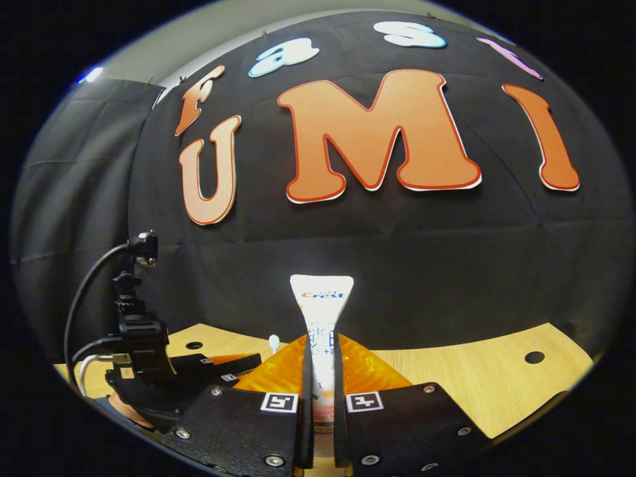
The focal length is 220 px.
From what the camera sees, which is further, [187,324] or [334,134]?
[187,324]

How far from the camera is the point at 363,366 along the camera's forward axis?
0.092 m

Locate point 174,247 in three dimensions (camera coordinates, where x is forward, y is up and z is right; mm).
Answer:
(615, -31, -498)

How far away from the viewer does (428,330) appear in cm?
35.0

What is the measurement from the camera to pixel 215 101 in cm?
48.4

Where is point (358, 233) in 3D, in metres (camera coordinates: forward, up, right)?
(0.369, 0.010, 0.070)

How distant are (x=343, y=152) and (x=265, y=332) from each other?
52.3cm

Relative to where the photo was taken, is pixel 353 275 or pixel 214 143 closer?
pixel 353 275

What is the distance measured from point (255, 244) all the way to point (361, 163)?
11.61 inches

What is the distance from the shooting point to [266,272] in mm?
464

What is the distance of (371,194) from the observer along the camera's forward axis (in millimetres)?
347

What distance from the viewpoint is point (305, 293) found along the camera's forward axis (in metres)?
0.163

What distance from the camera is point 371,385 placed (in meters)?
0.072

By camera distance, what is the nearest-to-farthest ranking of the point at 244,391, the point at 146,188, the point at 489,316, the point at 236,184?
the point at 244,391
the point at 489,316
the point at 236,184
the point at 146,188

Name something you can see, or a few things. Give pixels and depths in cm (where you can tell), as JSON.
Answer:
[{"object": "cable", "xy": [75, 305]}, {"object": "wooden desktop", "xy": [477, 385]}, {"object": "upright toothpaste tube", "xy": [321, 311], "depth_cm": 14.6}]

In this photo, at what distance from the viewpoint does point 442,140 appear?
0.274 metres

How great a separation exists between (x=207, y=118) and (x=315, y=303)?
2.276 feet

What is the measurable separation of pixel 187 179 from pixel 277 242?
40.2 cm
